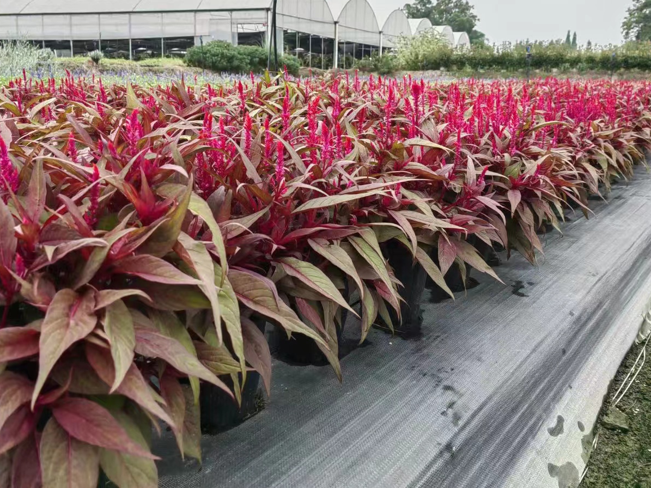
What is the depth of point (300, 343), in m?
1.588
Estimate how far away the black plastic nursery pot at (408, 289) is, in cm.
179.4
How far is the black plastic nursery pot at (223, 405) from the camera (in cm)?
128.6
